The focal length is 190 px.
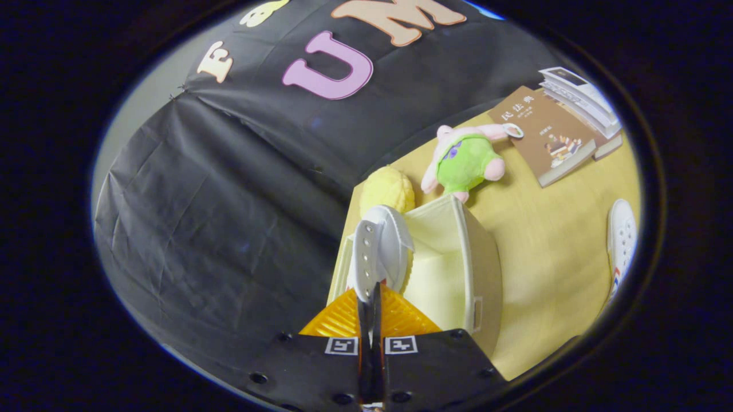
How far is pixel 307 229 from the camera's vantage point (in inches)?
34.10

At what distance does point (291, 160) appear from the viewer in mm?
933

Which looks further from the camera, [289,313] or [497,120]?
[289,313]

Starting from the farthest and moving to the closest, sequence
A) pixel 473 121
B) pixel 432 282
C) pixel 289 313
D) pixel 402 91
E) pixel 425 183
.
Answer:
pixel 289 313 > pixel 402 91 > pixel 473 121 > pixel 425 183 > pixel 432 282

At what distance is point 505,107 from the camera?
1.010 feet

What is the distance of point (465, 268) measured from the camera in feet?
0.446

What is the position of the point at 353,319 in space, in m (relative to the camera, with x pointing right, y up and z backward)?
(-0.011, -0.071, -0.093)

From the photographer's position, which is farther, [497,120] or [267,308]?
[267,308]

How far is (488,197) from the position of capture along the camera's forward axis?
0.318 meters

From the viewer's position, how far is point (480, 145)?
271 millimetres

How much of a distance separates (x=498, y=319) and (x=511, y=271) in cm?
8.9

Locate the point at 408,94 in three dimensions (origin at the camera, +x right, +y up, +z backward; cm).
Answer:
(13.9, 50.9, -56.3)

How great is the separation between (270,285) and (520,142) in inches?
38.77

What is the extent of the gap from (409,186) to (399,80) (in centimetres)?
48.5

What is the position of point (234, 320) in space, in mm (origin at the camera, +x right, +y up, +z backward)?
(-582, -525, -498)

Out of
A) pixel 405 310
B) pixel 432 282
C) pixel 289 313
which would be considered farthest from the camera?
pixel 289 313

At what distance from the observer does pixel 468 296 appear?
120 mm

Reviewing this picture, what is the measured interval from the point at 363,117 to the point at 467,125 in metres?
0.426

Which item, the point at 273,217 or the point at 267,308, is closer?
the point at 267,308

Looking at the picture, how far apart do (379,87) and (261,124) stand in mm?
652

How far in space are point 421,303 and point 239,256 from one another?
73.1cm

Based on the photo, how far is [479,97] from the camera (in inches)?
18.98

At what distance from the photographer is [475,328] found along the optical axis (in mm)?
106
